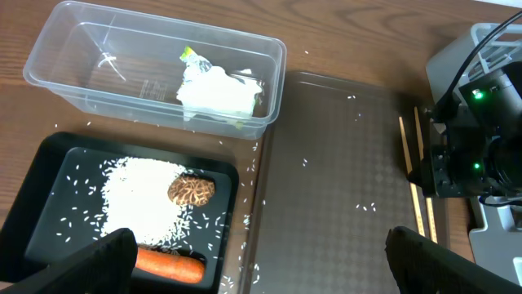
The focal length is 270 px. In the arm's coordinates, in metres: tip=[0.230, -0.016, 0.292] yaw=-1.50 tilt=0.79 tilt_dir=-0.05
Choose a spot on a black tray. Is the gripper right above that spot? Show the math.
Black tray: pixel (33, 247)
Where the gripper would land: (236, 239)
Gap right in the picture ≈ -0.264 m
Gap up in the picture ≈ -0.012 m
Picture right, in the arm's axes = (cos(yaw), sin(yaw)) = (cos(-1.50), sin(-1.50)) = (0.071, -0.997)
Picture up, in the arm's axes = (-sin(yaw), cos(yaw)) = (0.997, 0.071)
Move = gap right * picture right + gap up * picture up = -0.264 * (0.071, -0.997) + (-0.012) * (0.997, 0.071) = (-0.031, 0.262) m
Goal = tip + move = (0.230, -0.016) + (-0.031, 0.262) = (0.199, 0.246) m
Distance to move = sqrt((-0.031)^2 + 0.262^2) = 0.264 m
Lined up (within 0.02 m)? 0.264 >= 0.02, so no
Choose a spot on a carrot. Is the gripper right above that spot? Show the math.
Carrot: pixel (182, 269)
Where the gripper would land: (236, 239)
Gap right in the picture ≈ -0.068 m
Gap up in the picture ≈ -0.036 m
Picture right, in the arm's axes = (cos(yaw), sin(yaw)) = (cos(-1.50), sin(-1.50)) = (0.071, -0.997)
Picture up, in the arm's axes = (-sin(yaw), cos(yaw)) = (0.997, 0.071)
Move = gap right * picture right + gap up * picture up = -0.068 * (0.071, -0.997) + (-0.036) * (0.997, 0.071) = (-0.041, 0.065) m
Goal = tip + move = (0.230, -0.016) + (-0.041, 0.065) = (0.189, 0.049) m
Distance to move = sqrt((-0.041)^2 + 0.065^2) = 0.077 m
Lined up (within 0.02 m)? 0.077 >= 0.02, so no
